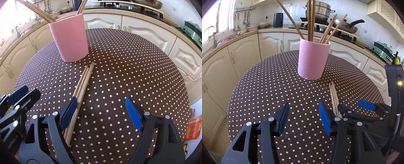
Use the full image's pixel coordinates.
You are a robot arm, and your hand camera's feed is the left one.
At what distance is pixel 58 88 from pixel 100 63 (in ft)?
0.358

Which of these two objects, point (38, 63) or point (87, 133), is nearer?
point (87, 133)

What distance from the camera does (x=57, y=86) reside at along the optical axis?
14.5cm

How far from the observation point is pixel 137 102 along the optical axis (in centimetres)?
12.1

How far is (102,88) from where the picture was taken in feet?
0.462

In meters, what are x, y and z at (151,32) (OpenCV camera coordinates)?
(0.337, -0.301, 0.375)

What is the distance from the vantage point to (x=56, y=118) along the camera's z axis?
6.2cm

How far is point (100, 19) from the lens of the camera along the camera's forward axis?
19.54 inches

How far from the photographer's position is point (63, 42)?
0.138m

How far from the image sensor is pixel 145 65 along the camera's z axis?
173 millimetres

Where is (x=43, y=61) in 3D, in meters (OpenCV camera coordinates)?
(-0.195, -0.054, 0.201)

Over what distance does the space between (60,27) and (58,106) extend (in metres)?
0.147

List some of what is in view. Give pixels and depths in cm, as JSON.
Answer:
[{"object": "pink cup", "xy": [70, 40], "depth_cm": 14.0}]

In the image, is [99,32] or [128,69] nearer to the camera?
[128,69]

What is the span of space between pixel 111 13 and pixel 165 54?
452 mm

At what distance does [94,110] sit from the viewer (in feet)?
0.385

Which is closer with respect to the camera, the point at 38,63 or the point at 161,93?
the point at 161,93

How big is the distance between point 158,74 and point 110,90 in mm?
126
